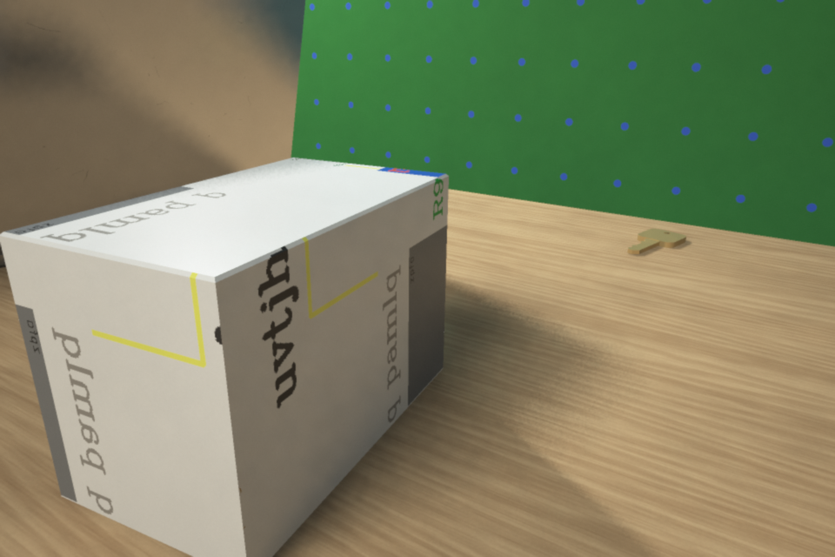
Give me the depth of the box at (231, 343). Use centimetres. Format: JSON
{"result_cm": 12.3}

Say the depth of the surface at (309, 445). Use centimetres. Format: JSON
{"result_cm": 15.6}

Distance of the key at (656, 239) from the lens? Use centimetres. Format: JSON
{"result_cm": 38.4}

I need to know which is nearer the camera, the surface at (384, 278) or the surface at (15, 345). Format: JSON
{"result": "surface at (384, 278)"}

